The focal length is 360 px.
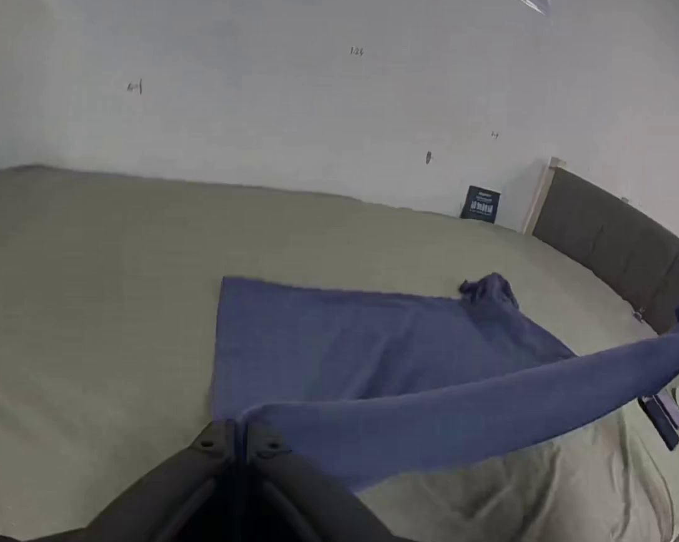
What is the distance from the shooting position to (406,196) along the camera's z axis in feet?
4.121

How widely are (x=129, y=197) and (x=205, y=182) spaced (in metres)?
0.324

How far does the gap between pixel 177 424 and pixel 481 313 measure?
1.765 ft

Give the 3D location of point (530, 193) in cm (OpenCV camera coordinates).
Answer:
(85.5, -33.0, 143.1)

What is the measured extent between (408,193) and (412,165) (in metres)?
0.102

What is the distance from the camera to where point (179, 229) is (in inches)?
24.76

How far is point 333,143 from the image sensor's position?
1.083 m

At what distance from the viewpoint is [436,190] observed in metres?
1.283

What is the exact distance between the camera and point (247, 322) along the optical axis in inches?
17.45

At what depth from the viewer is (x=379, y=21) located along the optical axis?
3.044ft

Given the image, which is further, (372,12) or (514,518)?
(372,12)

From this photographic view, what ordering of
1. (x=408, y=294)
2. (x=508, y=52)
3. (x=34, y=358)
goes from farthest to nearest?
1. (x=508, y=52)
2. (x=408, y=294)
3. (x=34, y=358)

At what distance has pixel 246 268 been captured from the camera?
56.8 cm

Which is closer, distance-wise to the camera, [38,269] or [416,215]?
[38,269]

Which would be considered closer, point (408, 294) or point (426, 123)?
point (408, 294)

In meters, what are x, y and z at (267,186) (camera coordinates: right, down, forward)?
(-0.221, -0.270, 1.088)

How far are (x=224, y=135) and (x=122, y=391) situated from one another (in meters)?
0.867

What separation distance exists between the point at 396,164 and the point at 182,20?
31.80 inches

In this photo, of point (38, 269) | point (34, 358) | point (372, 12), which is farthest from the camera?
point (372, 12)

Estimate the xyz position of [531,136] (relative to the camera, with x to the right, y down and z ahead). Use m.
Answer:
(0.815, -0.533, 1.293)

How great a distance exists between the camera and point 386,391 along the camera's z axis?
41.2 cm

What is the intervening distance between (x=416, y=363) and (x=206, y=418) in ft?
0.930

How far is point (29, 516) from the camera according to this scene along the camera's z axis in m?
0.152
